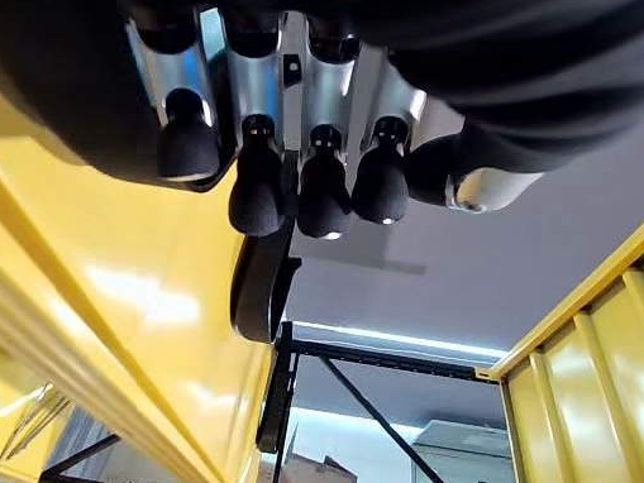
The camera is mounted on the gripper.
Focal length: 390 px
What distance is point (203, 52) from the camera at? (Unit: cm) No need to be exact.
It's 10 centimetres away.
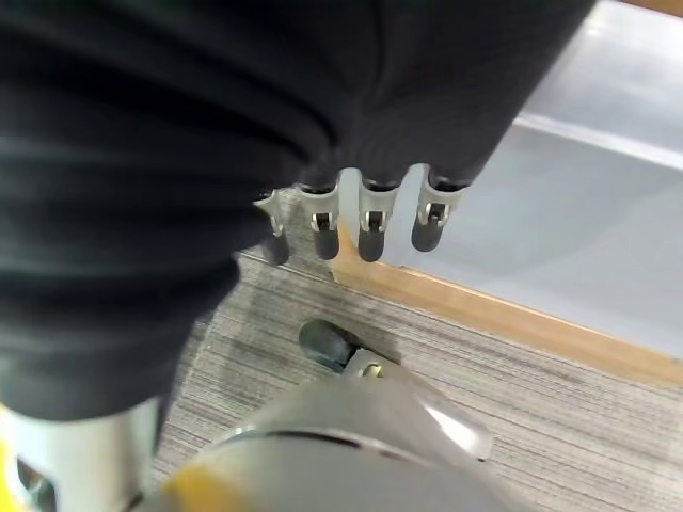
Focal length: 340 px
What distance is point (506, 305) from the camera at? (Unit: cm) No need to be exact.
It's 40 centimetres away.
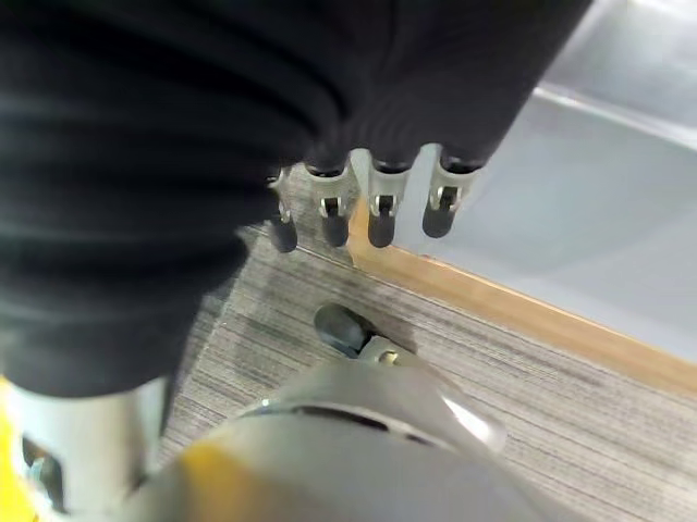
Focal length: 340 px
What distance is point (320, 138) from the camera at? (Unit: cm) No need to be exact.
It's 7 centimetres away.
